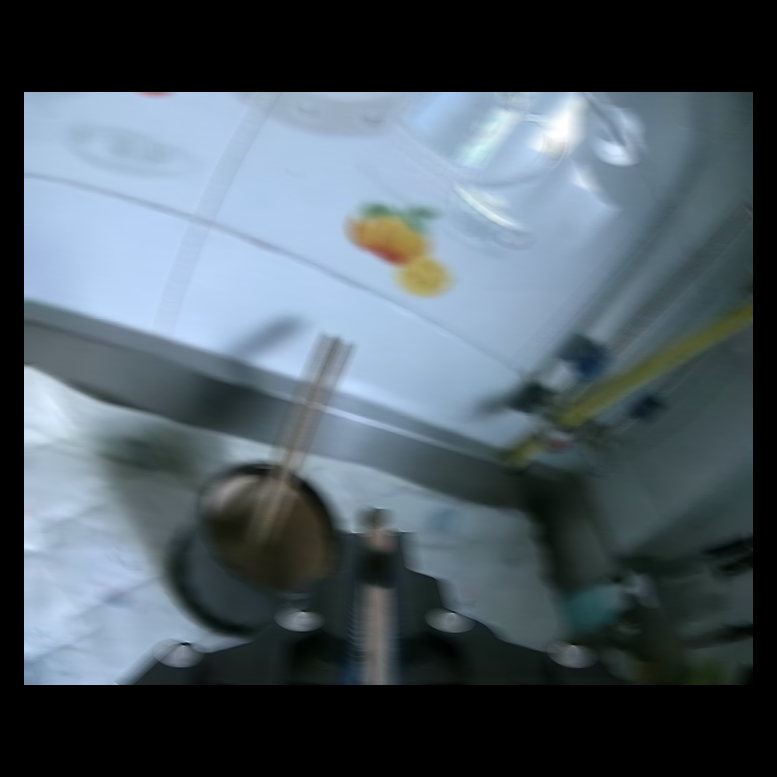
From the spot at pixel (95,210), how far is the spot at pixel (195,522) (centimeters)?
~23.8cm

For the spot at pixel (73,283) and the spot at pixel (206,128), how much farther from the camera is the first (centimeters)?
~3.8cm

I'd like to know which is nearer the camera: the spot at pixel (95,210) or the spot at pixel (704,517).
the spot at pixel (95,210)

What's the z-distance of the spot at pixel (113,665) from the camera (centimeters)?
~18.2cm

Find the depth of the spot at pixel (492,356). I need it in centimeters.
~40.0cm

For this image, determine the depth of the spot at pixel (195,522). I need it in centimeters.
~23.3cm

